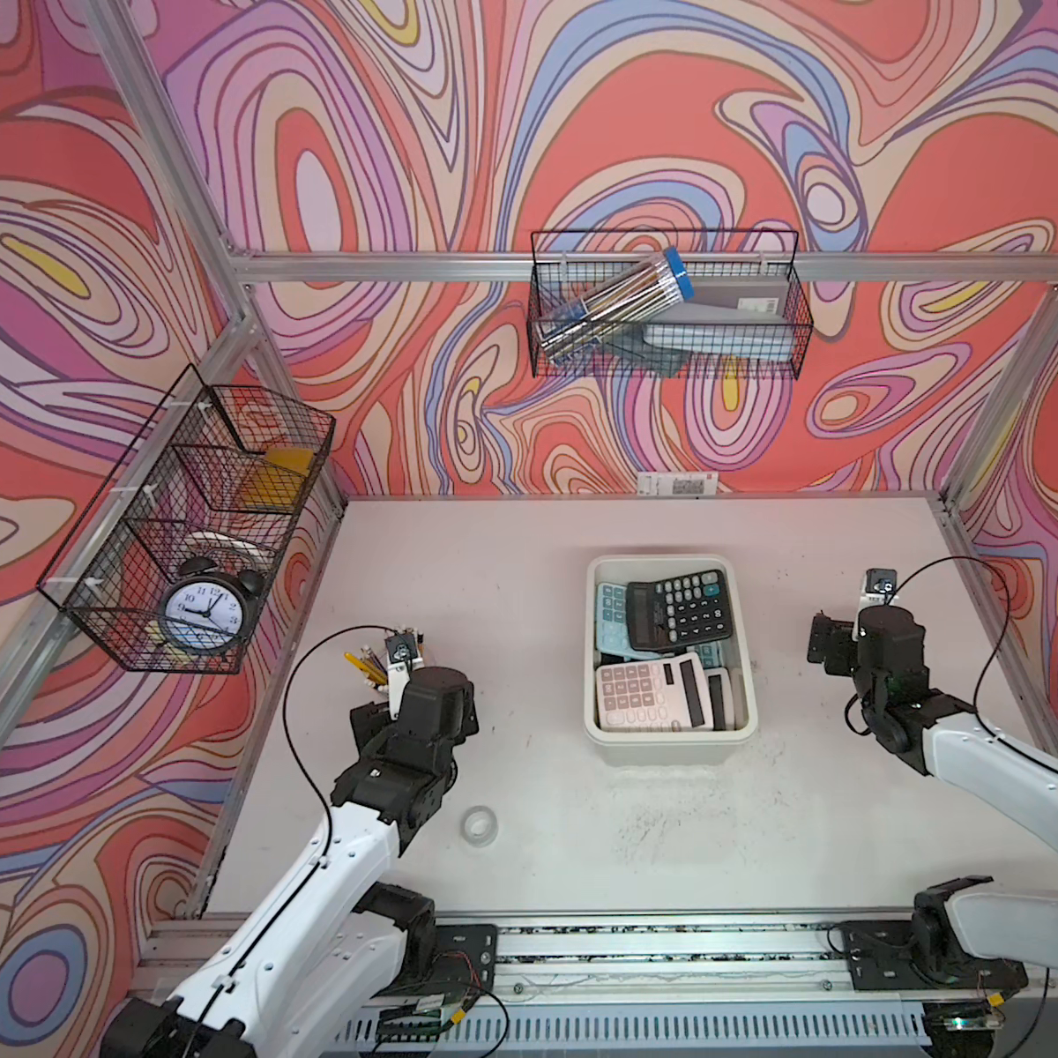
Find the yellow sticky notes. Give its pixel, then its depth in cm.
(277, 481), 79.9 cm
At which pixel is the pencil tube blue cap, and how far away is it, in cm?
(662, 281), 79.1 cm
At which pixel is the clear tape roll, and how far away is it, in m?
(478, 823), 0.849 m
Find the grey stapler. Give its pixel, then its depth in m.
(738, 330), 0.898 m
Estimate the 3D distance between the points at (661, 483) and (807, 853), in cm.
67.6
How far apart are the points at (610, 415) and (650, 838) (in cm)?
68.6
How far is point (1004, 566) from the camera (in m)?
1.111
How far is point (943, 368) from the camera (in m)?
1.067
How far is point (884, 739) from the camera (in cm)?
66.5
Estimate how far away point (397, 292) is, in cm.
96.2
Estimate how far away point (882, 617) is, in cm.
70.5
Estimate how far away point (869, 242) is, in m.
0.919
